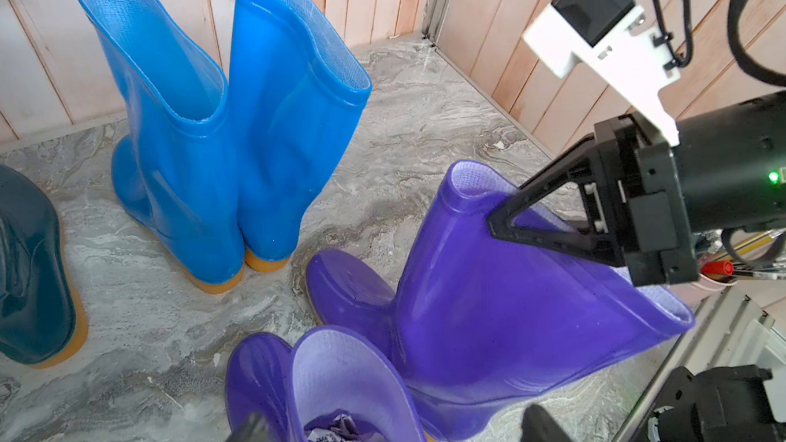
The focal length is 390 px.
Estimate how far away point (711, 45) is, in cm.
55.2
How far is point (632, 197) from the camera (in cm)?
18.9
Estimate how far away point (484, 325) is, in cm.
28.6
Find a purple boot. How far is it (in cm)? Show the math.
Pixel: (503, 319)
Edges: (432, 204), (553, 388)
Size in the image = sqrt((553 - 432)**2 + (388 - 204)**2) = 220 px
True size ~ 14.4 cm
Distance from the camera = focal length * true size / size in the image = 390 * 14.4 / 220 = 25.5 cm
